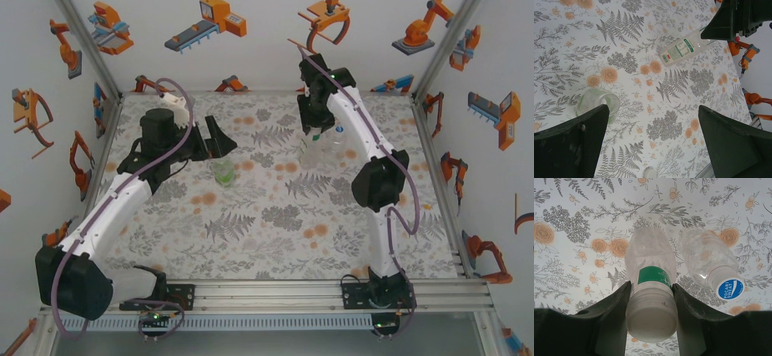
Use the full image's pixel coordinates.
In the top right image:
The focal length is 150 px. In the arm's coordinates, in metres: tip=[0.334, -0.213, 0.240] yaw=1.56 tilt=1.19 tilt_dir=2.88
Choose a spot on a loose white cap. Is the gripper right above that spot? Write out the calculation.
Loose white cap: pixel (650, 172)
Spot straight below the gripper: (601, 117)
Gap right in the picture ~ 0.137 m
Gap up in the picture ~ -0.138 m
Picture right, in the arm's axes = (cos(yaw), sin(yaw)) = (cos(1.56), sin(1.56)) = (0.011, 1.000)
Picture up, in the arm's axes = (-sin(yaw), cos(yaw)) = (-1.000, 0.011)
Move = gap right * picture right + gap up * picture up = 0.137 * (0.011, 1.000) + (-0.138) * (-1.000, 0.011) = (0.140, 0.135) m
Goal = tip + move = (0.334, -0.213) + (0.140, 0.135) = (0.474, -0.078) m
Distance to move = sqrt(0.140**2 + 0.135**2) = 0.194 m
Lined up (within 0.02 m)? 0.194 >= 0.02, so no
